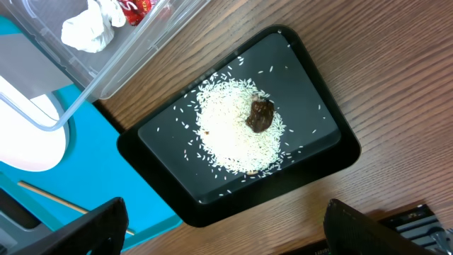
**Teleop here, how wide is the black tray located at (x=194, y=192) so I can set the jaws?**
About 194 mm.

